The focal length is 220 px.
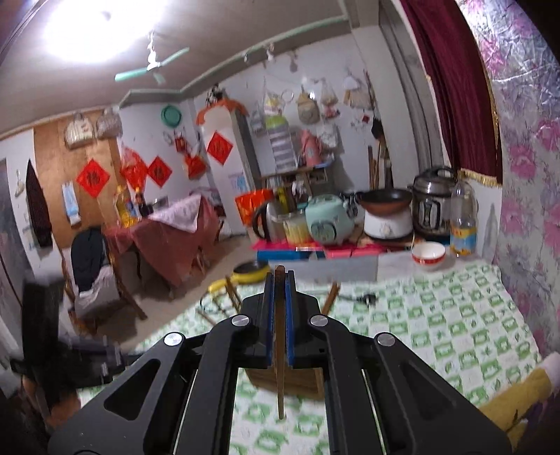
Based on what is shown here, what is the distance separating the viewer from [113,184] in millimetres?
1873

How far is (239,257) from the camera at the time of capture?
7.479ft

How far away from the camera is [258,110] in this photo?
8.081ft

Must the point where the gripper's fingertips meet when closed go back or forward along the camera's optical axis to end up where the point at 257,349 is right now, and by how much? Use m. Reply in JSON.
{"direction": "back", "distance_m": 0.061}

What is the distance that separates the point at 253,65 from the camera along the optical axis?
2.220m

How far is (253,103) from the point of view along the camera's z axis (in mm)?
2447

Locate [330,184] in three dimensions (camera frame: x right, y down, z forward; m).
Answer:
(0.545, -0.421, 2.262)

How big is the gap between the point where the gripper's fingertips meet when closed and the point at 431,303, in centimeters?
49.6

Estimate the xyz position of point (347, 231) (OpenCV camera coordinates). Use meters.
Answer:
(0.296, 0.034, 0.923)

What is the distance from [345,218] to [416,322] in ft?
1.912

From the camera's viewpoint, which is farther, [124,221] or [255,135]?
[255,135]

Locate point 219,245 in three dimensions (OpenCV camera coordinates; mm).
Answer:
(-805, 297, 2772)

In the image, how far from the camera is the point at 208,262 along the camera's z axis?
2209 millimetres

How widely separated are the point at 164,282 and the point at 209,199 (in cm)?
156.2

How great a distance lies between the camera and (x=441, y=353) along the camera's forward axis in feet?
0.868

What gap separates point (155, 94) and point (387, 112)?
9.060ft

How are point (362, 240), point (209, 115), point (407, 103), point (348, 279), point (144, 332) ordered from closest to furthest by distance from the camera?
1. point (348, 279)
2. point (362, 240)
3. point (144, 332)
4. point (407, 103)
5. point (209, 115)

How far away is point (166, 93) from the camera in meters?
2.197

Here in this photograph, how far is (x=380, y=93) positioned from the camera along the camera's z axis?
66.88 inches

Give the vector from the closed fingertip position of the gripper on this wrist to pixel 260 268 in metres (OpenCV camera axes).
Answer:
(-0.080, 0.141, 0.695)

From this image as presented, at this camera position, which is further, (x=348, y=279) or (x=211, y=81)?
(x=211, y=81)

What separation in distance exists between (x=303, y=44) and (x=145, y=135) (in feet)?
7.529

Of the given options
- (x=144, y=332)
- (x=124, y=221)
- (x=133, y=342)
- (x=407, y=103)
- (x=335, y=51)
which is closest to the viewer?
(x=133, y=342)

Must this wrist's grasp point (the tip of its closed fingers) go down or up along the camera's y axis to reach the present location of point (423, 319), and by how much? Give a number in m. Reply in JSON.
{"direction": "down", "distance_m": 0.182}

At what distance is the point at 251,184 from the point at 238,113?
935mm

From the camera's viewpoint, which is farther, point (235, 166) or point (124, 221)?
point (235, 166)

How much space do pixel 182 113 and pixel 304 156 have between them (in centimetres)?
211.9
